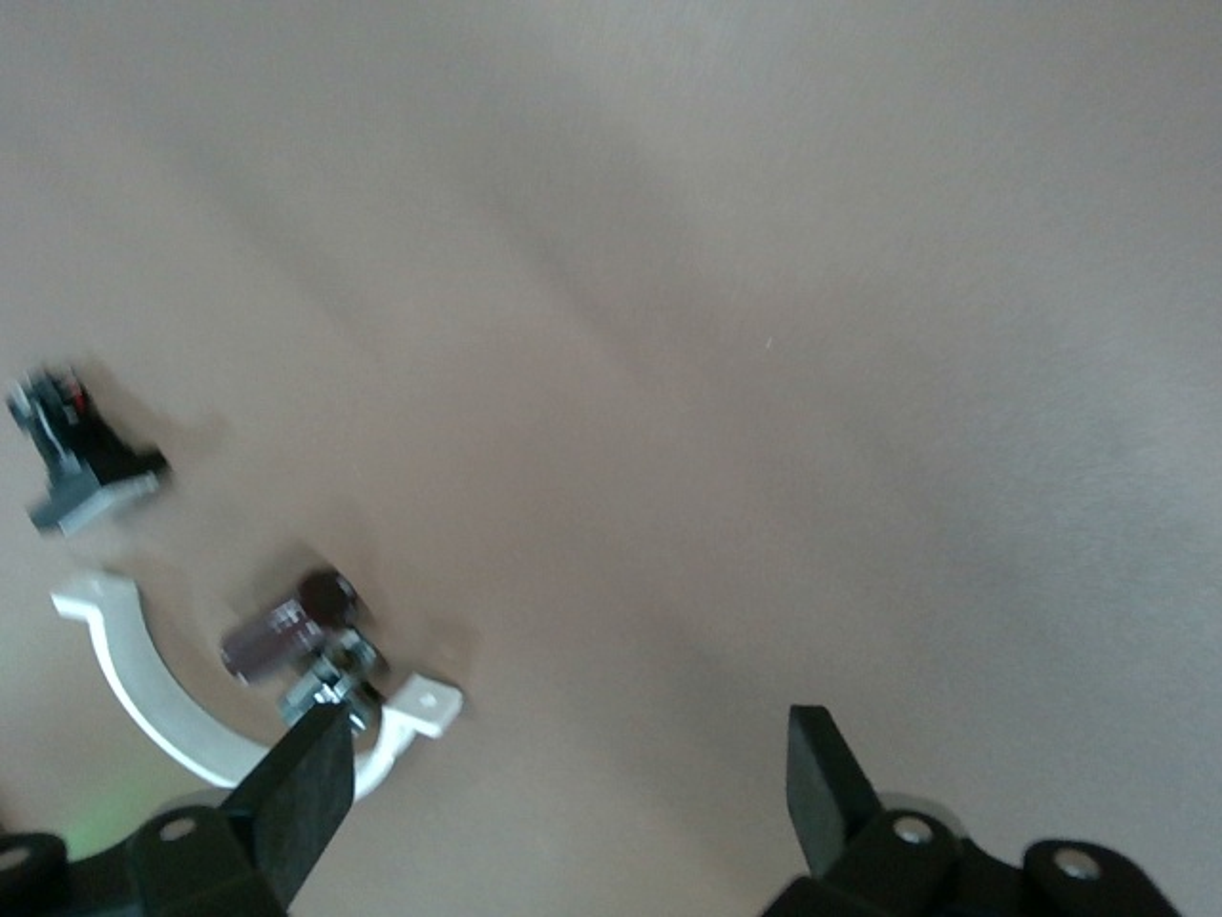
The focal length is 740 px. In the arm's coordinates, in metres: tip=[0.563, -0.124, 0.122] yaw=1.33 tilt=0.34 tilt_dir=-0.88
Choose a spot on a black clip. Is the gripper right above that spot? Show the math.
Black clip: pixel (77, 449)
Spot straight below the gripper: (658, 513)
Error right in the picture: about -0.248 m
Error up in the picture: about 0.016 m
Picture right, in the arm's axes = (cos(yaw), sin(yaw)) = (cos(1.33), sin(1.33)) = (0.238, 0.971)
Picture up, in the arm's axes = (-sin(yaw), cos(yaw)) = (-0.971, 0.238)
Move = error right * picture right + error up * picture up = -0.248 * (0.238, 0.971) + 0.016 * (-0.971, 0.238) = (-0.075, -0.237) m
Target = tip + move = (0.563, -0.124) + (-0.075, -0.237) = (0.488, -0.361) m
Length of the move = sqrt((-0.075)^2 + (-0.237)^2) = 0.249 m
Lined up (within 0.02 m)? 0.249 >= 0.02, so no
